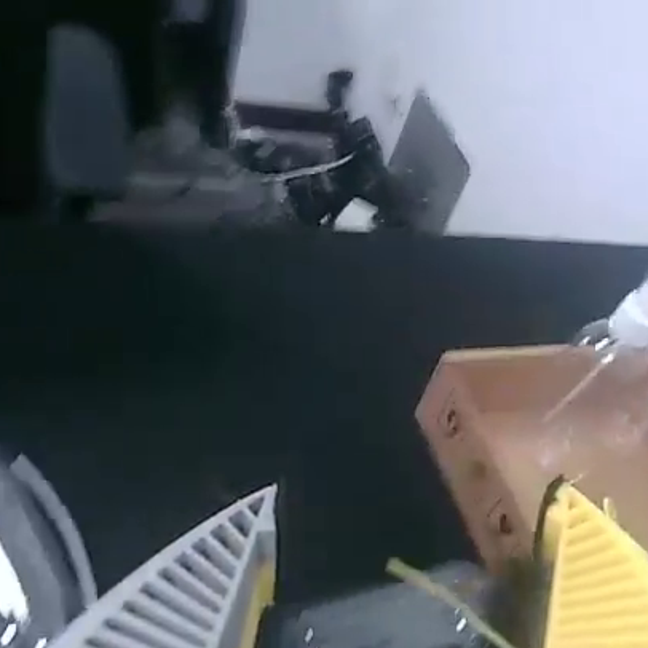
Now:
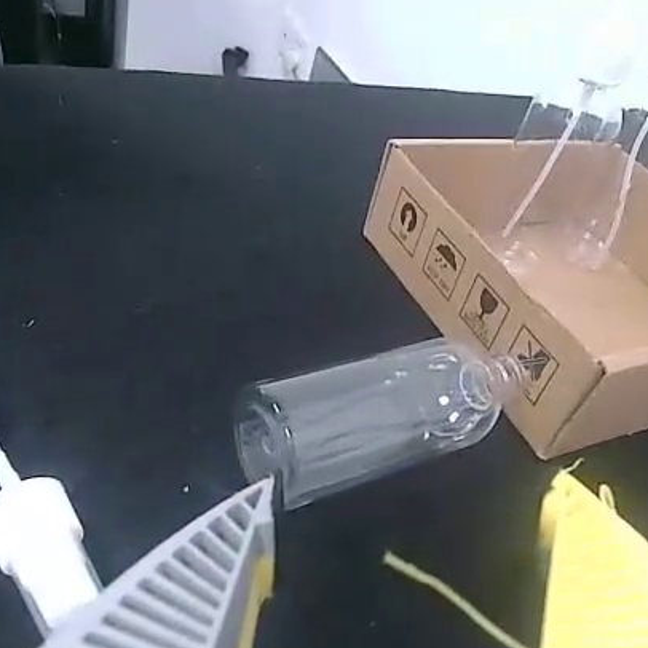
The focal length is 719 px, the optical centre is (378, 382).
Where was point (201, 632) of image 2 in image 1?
on the gripper
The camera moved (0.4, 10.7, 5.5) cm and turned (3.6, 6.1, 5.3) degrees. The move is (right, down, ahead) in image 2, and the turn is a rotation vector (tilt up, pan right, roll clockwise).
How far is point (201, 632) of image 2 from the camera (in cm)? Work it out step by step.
In image 1: it moves with the camera, so can't triangulate
Depth ≈ 9.1 cm
